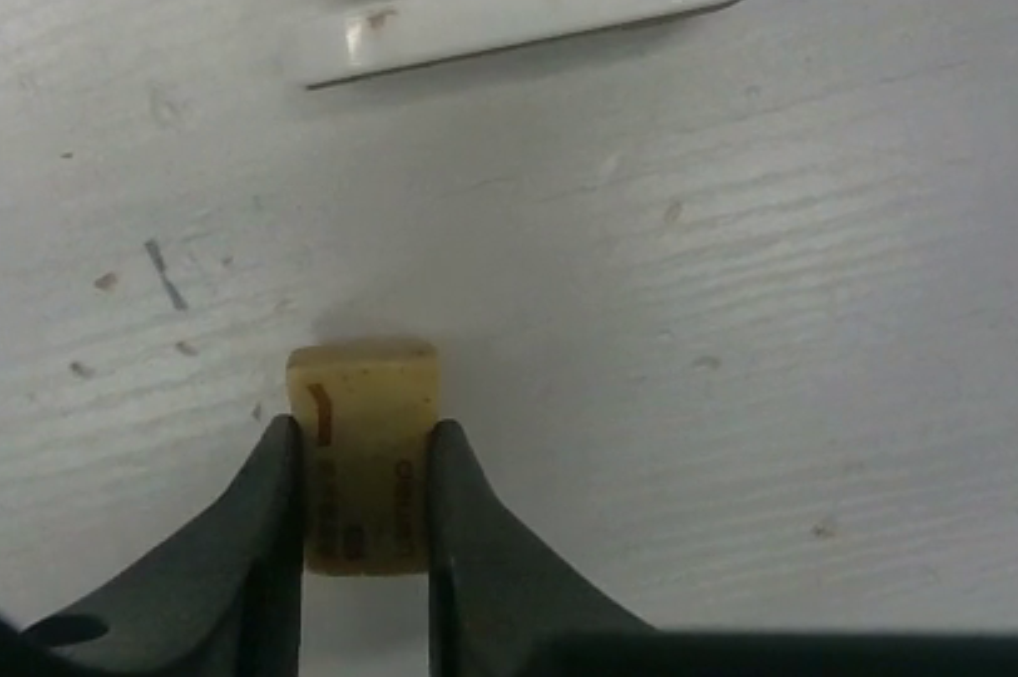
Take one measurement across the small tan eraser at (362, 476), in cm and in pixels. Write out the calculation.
True span ≈ 3.4 cm
Edges: (362, 342), (362, 572)
Apparent span = 572 - 342 = 230 px
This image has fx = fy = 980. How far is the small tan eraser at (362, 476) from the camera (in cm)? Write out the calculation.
Depth = focal length · true span / apparent span = 980 · 3.4 / 230 = 14.5 cm
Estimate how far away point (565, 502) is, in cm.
16.0
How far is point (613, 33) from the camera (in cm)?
14.0
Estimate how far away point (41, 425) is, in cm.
16.0
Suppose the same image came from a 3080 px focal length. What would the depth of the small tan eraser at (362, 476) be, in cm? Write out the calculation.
Depth = focal length · true span / apparent span = 3080 · 3.4 / 230 = 45.5 cm
